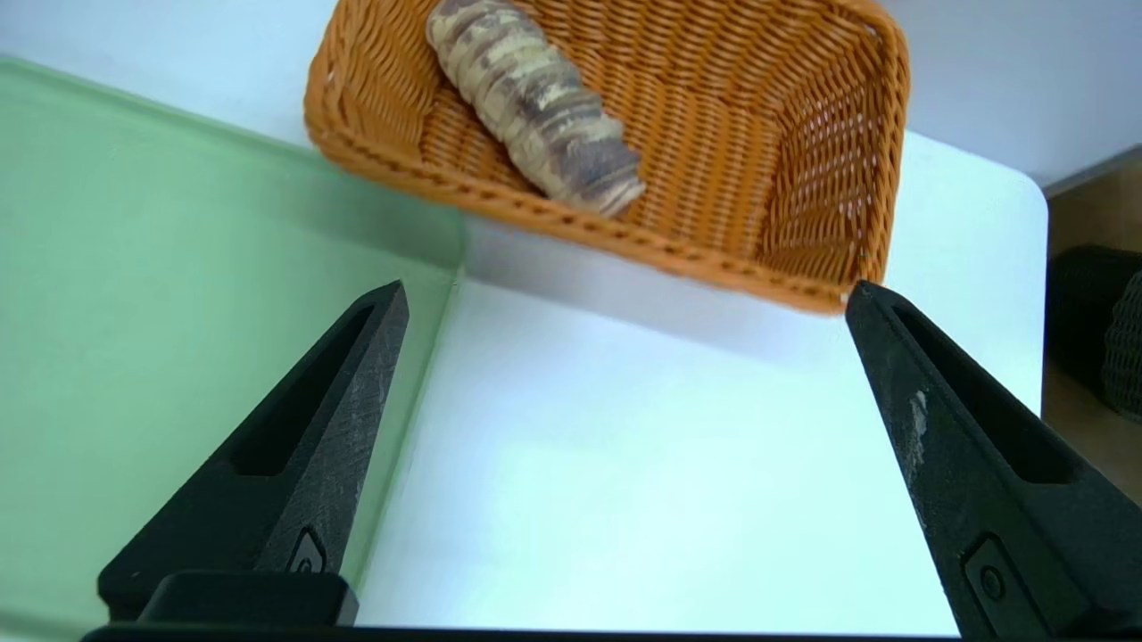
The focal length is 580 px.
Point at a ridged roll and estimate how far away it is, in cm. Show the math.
Position in the image: (544, 108)
Opposite edges: (492, 136), (577, 70)
Size in pixels = √((577 − 492)² + (136 − 70)²) = 108 px
True size ≈ 6.0 cm
Distance = focal length × true size ÷ size in pixels = 580 × 6.0 ÷ 108 = 32.2 cm
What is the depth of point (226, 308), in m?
0.313
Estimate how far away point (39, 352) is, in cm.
29.1
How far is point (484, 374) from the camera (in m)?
0.334
